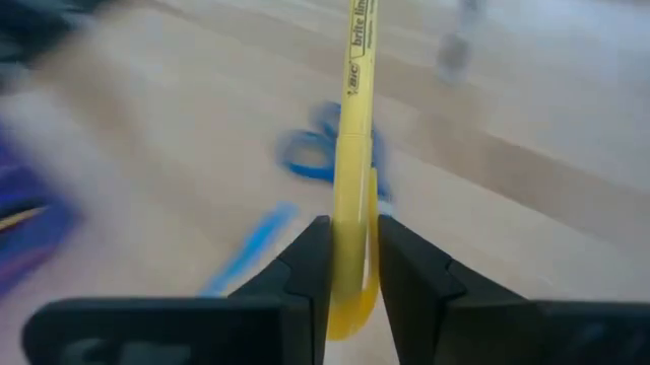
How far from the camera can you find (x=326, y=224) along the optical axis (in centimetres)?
9.8

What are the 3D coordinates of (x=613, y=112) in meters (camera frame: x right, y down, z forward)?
(0.232, -0.056, 0.261)

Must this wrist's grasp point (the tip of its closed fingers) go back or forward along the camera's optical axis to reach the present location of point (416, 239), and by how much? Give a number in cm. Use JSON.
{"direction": "back", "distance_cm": 2.3}

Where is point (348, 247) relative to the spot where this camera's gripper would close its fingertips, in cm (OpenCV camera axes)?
(-0.3, 0.1, -1.0)

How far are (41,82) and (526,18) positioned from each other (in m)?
0.564

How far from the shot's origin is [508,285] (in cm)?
20.8

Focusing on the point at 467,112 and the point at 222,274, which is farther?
the point at 467,112

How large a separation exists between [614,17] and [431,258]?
391 millimetres

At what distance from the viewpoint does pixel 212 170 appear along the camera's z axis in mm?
292

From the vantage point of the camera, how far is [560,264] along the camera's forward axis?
0.687 feet

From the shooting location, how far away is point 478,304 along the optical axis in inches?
2.09

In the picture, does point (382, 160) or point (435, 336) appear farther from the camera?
point (382, 160)

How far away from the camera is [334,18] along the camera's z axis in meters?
0.380

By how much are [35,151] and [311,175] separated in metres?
0.304

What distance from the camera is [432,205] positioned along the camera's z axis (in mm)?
244

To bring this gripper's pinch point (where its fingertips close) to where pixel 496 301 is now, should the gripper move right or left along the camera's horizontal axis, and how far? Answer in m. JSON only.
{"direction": "right", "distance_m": 0.019}

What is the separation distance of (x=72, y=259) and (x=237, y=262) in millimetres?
144

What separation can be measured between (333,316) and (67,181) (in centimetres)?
33.0

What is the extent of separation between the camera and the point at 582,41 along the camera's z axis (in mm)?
304

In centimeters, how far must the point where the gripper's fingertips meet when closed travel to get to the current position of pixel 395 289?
2.7

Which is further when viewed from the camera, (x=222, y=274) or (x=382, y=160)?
(x=382, y=160)

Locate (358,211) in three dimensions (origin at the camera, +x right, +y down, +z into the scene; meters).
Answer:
(0.011, 0.009, 0.101)

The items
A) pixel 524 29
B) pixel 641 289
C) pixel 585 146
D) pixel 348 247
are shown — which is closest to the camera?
pixel 348 247

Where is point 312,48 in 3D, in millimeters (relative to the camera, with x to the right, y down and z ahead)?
(-12, -146, 359)

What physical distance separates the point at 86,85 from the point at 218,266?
1.008 feet

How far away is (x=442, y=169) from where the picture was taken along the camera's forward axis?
257 millimetres

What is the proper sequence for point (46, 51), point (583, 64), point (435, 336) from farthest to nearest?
1. point (46, 51)
2. point (583, 64)
3. point (435, 336)
